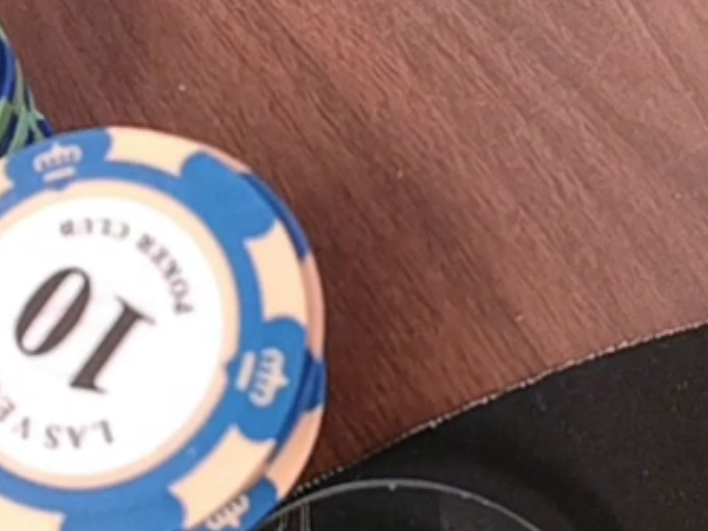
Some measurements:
The z-distance from the camera to point 662,340 is 11.5 centimetres.
The distance from the camera to point 681,512 is 10.5 centimetres.
The z-distance from the camera to point 152,22 is 13.3 centimetres.
Point 577,400 has a depth from the camera of 11.0 centimetres.
In this image, the depth of point 624,166 is roughly 12.8 centimetres.
In this image, the depth of point 581,132 is roughly 13.0 centimetres.
Point 568,366 appears at a camera distance of 11.3 centimetres.
